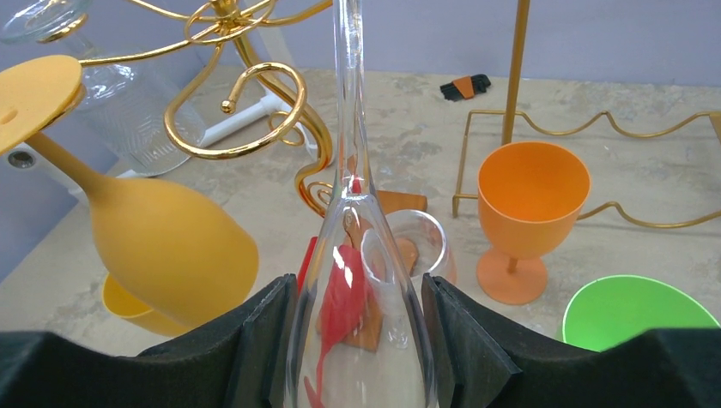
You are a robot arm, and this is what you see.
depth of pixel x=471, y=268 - 42.7 cm
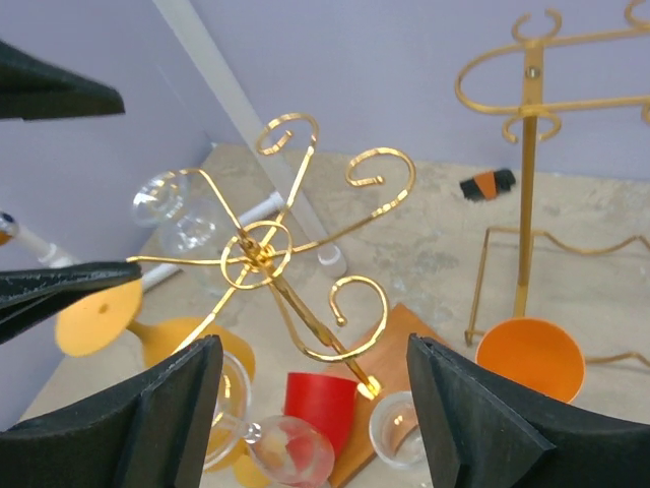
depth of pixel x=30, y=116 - 21.9 cm
